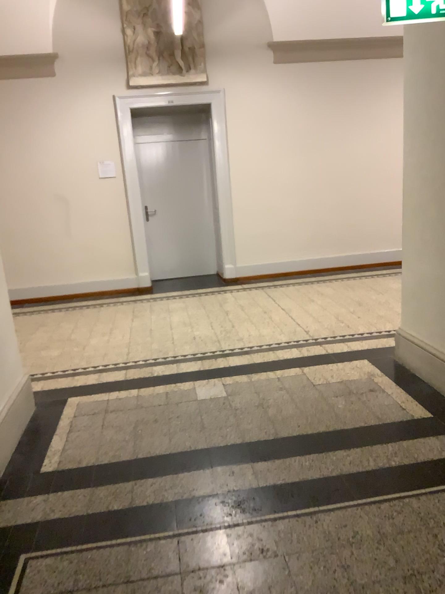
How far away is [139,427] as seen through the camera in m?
3.00

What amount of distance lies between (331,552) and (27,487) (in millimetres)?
1497

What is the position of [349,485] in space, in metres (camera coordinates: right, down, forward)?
(0.60, 0.91, 2.31)

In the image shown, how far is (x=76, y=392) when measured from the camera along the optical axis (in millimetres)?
3568

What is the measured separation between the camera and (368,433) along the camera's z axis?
274 centimetres

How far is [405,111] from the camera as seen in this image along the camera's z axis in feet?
10.3

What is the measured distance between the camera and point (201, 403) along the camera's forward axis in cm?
326

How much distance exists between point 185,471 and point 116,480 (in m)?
0.35

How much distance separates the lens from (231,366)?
3863 mm

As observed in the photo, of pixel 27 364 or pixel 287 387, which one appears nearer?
pixel 287 387

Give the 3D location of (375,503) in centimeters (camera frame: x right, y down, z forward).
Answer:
(68, 94, 218)

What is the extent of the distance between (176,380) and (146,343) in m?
0.94

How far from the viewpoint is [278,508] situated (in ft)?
7.19

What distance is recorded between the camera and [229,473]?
2.47 m

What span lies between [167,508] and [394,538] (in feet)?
3.20

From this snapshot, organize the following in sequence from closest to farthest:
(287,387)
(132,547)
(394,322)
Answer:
(132,547) → (287,387) → (394,322)

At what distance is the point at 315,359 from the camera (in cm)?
387

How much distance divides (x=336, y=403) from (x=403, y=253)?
117 cm

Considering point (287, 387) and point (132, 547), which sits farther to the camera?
point (287, 387)

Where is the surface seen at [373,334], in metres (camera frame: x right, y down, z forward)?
(1.32, 0.38, 4.30)

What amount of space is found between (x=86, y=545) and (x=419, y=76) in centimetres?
310

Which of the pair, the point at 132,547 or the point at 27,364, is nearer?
the point at 132,547

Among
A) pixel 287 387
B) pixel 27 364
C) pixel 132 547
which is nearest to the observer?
pixel 132 547
